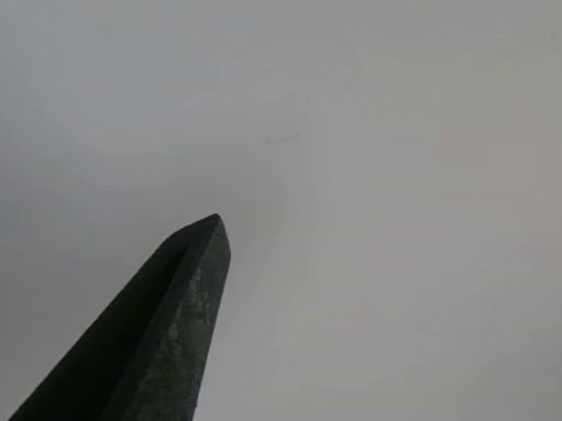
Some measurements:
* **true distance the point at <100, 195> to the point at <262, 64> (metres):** 0.088
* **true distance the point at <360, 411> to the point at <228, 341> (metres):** 0.064
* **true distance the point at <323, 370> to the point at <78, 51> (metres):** 0.172
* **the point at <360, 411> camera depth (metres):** 0.299
